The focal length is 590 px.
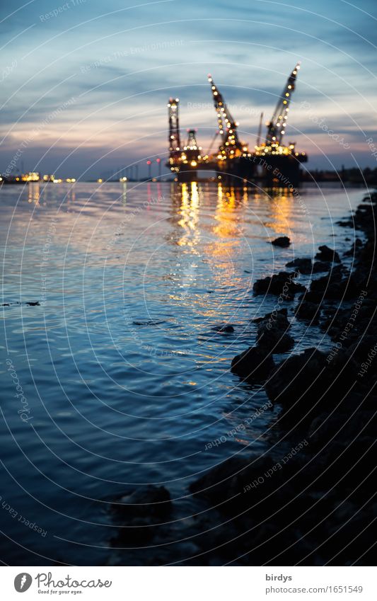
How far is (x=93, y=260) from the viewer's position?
102 ft

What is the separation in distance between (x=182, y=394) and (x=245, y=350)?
2.43 m

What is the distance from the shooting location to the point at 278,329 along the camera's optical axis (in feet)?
50.2

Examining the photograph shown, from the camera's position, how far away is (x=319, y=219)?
61.5m

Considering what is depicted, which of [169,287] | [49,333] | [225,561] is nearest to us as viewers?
[225,561]

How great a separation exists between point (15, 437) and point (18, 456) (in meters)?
0.79

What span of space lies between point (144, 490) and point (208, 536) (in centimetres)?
113

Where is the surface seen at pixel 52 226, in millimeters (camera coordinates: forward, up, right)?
(50875, 6368, -11757)

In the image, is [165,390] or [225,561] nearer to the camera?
[225,561]

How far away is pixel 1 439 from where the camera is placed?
9.66 m

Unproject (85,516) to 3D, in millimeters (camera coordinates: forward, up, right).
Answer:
(7445, -2733, -1308)

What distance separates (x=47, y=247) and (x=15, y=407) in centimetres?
2654

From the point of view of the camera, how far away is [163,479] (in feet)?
27.4

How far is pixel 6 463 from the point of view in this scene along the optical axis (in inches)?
347

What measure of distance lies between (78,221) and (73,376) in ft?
161

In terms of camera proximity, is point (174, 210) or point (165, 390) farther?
point (174, 210)

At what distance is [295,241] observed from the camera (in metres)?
43.4

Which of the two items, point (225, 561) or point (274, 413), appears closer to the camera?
point (225, 561)

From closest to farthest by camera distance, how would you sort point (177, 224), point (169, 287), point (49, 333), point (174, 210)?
point (49, 333) < point (169, 287) < point (177, 224) < point (174, 210)

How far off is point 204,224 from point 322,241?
1669cm

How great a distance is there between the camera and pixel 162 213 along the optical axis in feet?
240

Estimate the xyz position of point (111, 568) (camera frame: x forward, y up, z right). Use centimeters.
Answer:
(619, -282, -81)

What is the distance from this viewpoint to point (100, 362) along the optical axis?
13484 millimetres
